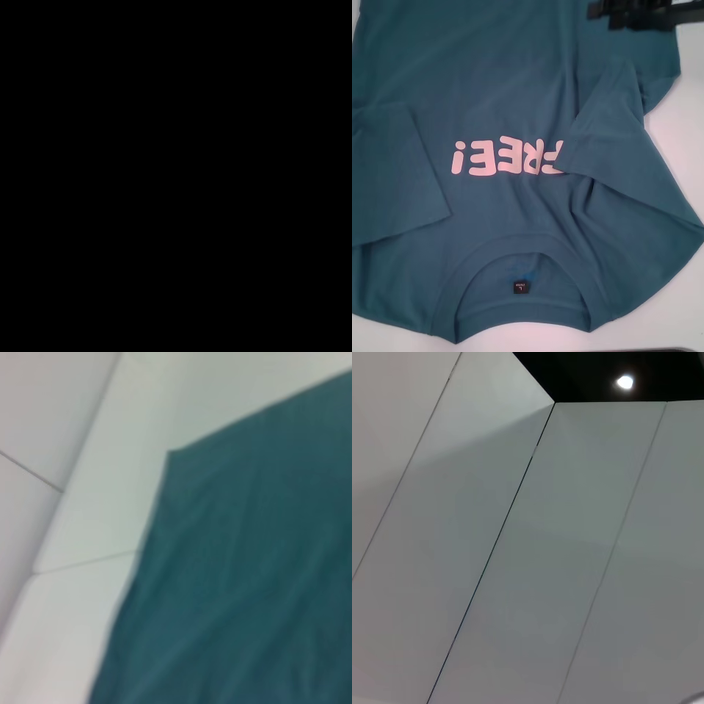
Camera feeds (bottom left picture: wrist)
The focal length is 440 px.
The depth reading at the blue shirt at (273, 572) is 40.7 cm.
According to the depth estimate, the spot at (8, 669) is 74.1 cm from the camera.
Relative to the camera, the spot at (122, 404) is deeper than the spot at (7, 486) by 15.5 cm.
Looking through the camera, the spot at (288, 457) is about 47.8 cm away.
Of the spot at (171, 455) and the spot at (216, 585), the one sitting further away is the spot at (171, 455).
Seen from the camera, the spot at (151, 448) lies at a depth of 78.0 cm.
